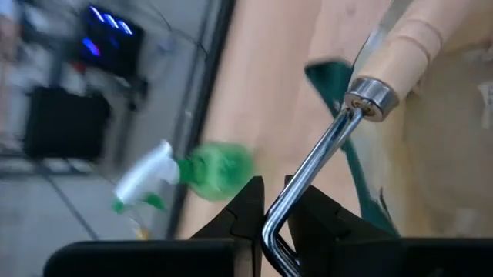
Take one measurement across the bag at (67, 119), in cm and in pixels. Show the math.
True size ≈ 50.4 cm
Opposite edges: (63, 157), (71, 93)
Size in pixels = √((71 − 63)² + (157 − 93)²) = 64 px
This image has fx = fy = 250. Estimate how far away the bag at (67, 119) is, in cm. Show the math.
Distance = focal length × true size ÷ size in pixels = 250 × 50.4 ÷ 64 = 196.9 cm
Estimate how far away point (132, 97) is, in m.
2.206
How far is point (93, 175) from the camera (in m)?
2.240
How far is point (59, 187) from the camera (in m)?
3.050
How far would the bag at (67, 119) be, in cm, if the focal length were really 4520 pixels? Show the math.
Distance = focal length × true size ÷ size in pixels = 4520 × 50.4 ÷ 64 = 3559.5 cm
